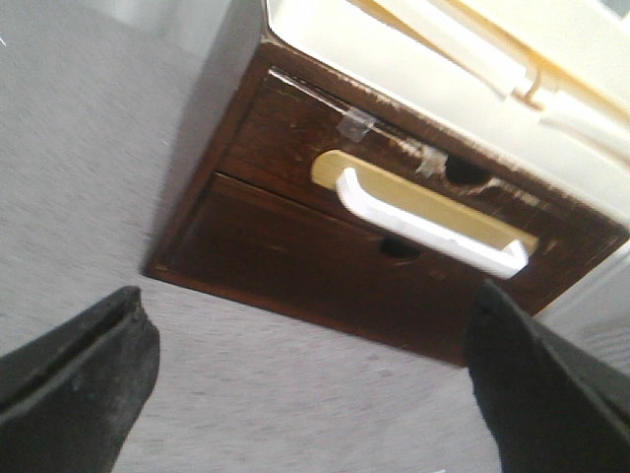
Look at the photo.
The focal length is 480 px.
[request] Depth estimate for the spot at (x=346, y=33), please. Answer in centimeters. A rough figure will do.
[reply] 28 centimetres.
[request] Depth estimate for the spot at (x=553, y=404), please. Answer in centimeters. A rough figure will do.
[reply] 8 centimetres.
[request] Depth estimate for the spot at (x=574, y=283), please. Answer in centimeters. A rough figure will do.
[reply] 43 centimetres.
[request] Depth estimate for the spot at (x=513, y=293), please. Answer in centimeters. A rough figure will do.
[reply] 43 centimetres.
[request] Depth estimate for the spot at (x=327, y=294), please. Answer in centimeters. A rough figure will do.
[reply] 41 centimetres.
[request] Depth estimate for the spot at (x=447, y=371), please. Answer in centimeters. A rough figure will do.
[reply] 48 centimetres.
[request] Could you estimate how far the spot at (x=74, y=236) is from the camera, in centimeters? A rough figure will do.
[reply] 37 centimetres.
